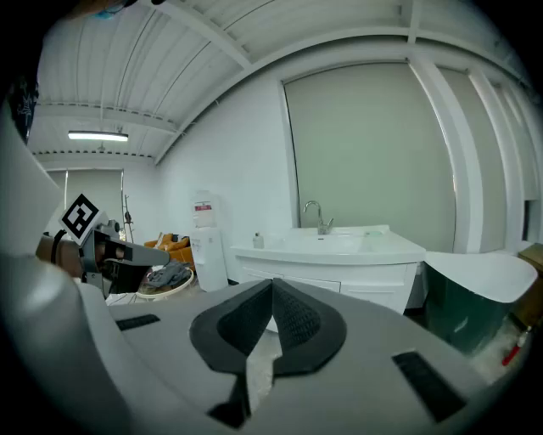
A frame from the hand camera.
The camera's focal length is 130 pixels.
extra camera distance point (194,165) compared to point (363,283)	1430 millimetres
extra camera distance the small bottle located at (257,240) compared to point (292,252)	186 millimetres
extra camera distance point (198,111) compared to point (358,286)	1127 millimetres
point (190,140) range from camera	1974 millimetres
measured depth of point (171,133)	1941 millimetres
